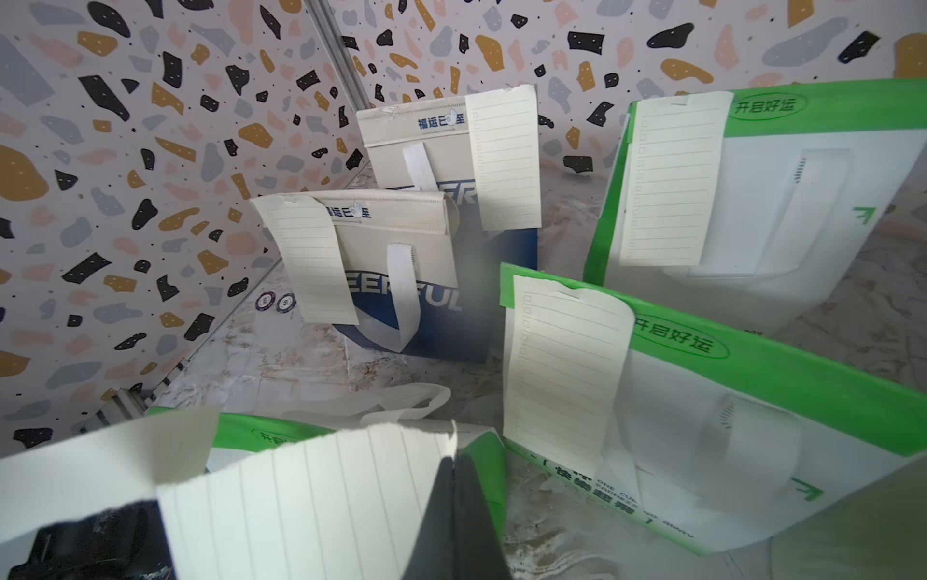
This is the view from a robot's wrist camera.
[request] Judging by the image, how wide do you think the cream ruled receipt at (674,158) is? Tell me briefly.
[reply] Somewhere near 7.5 centimeters.
[request] what is distance of the cream ruled receipt at (674,158) to the camera
Tell me briefly.
[reply] 27.8 centimeters from the camera.
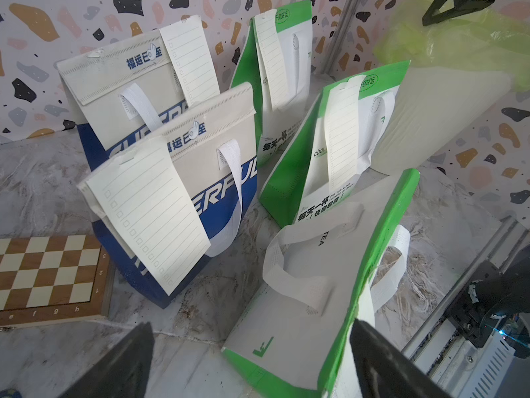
[request] Judging by the image, how wide do you think the cream-white ruled paper receipt at (138,189) is? Tell me briefly.
[reply] Somewhere near 6.7 centimeters.
[request] what is distance of the cream-white ruled paper receipt at (138,189) to the camera
Tell me briefly.
[reply] 17.9 centimeters from the camera.
